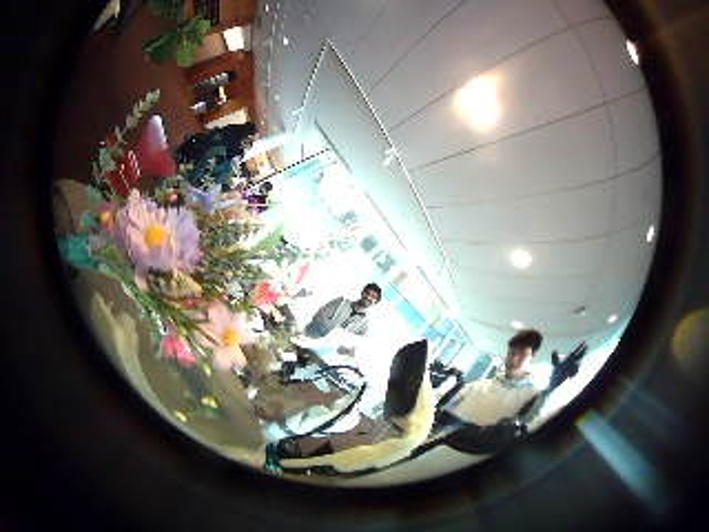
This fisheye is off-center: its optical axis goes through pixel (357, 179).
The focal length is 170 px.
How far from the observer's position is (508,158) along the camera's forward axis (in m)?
1.10

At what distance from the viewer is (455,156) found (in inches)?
61.05

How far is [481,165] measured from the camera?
1345 millimetres

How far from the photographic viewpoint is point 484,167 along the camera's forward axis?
1.33 meters

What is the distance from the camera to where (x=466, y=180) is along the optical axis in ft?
5.10

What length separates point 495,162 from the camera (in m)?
1.23

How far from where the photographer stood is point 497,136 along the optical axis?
1106 mm
